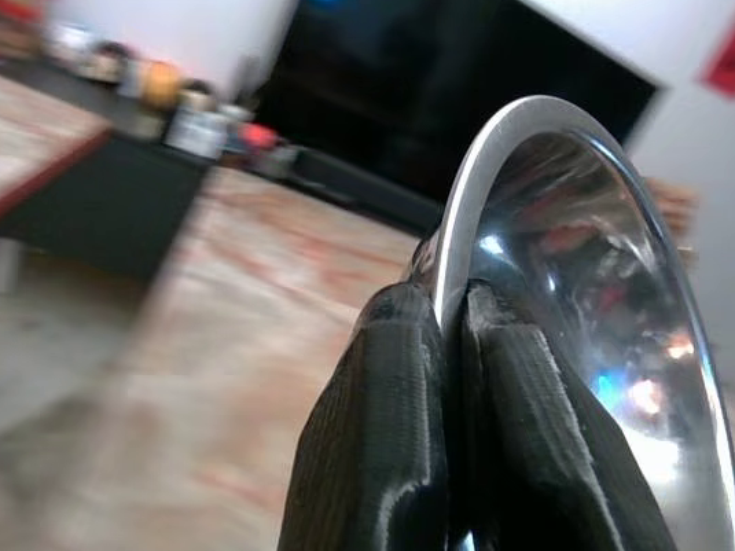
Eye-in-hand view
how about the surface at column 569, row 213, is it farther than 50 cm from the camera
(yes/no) no
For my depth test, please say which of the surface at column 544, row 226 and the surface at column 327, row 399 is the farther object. surface at column 544, row 226
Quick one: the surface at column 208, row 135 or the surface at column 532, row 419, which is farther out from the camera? surface at column 208, row 135
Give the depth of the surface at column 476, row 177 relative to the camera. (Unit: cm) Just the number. 10.6
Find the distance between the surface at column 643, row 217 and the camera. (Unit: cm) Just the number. 19.7
